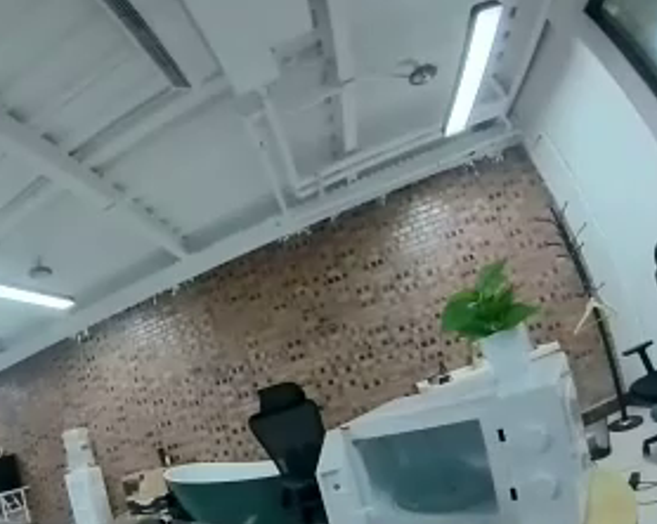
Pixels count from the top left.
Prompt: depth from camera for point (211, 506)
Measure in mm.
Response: 2186 millimetres

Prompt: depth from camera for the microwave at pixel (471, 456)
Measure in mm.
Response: 660 millimetres

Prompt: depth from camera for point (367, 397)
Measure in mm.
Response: 3086 millimetres

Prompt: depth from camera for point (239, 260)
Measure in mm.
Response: 3570 millimetres

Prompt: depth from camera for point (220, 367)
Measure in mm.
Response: 3240 millimetres

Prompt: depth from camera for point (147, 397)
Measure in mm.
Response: 3168 millimetres

